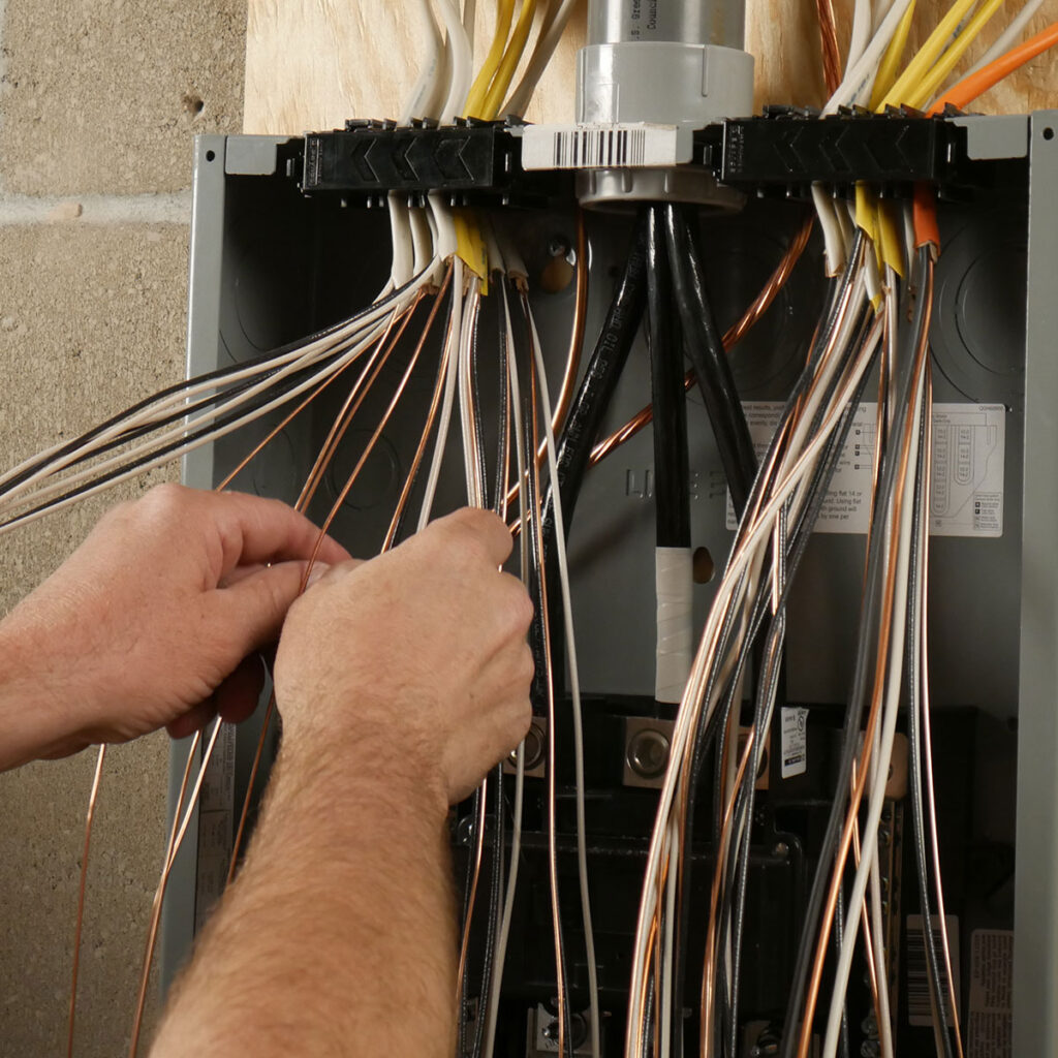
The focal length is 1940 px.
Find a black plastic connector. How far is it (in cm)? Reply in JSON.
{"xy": [833, 149], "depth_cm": 76.3}
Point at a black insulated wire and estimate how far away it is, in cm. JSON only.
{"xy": [665, 390], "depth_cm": 82.9}
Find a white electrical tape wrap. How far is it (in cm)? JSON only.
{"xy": [674, 621], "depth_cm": 83.1}
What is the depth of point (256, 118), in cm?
96.6
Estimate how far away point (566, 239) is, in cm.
89.6
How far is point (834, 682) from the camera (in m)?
0.872
